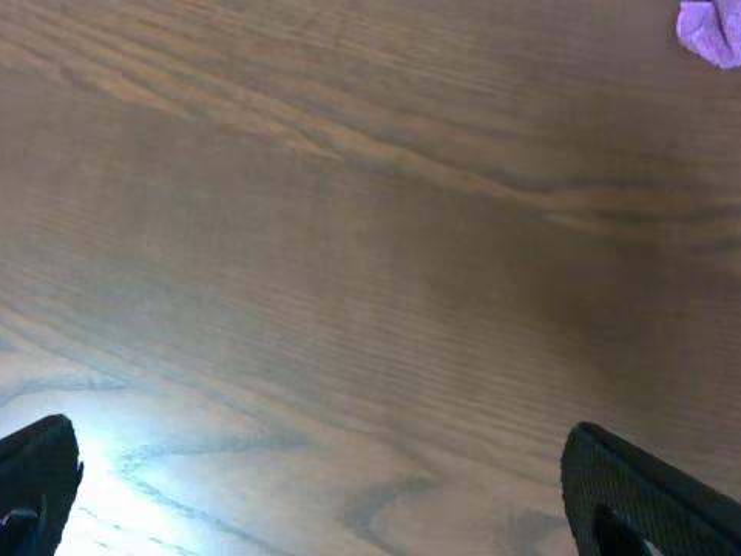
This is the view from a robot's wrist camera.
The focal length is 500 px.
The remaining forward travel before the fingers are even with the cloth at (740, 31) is 302 mm.
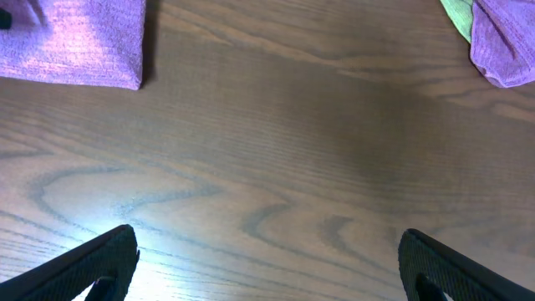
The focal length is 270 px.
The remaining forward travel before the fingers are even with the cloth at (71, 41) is 245 mm.
